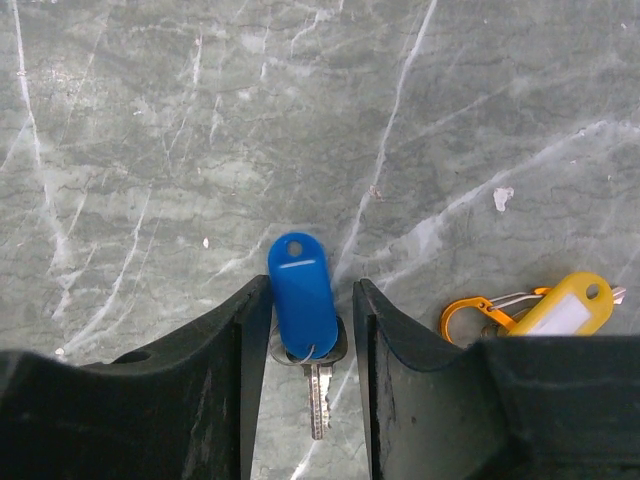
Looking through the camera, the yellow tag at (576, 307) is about 14.4 cm away.
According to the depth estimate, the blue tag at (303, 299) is 13.8 cm from the camera.
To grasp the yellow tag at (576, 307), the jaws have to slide right.
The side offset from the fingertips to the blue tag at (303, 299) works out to 0.5 cm left.
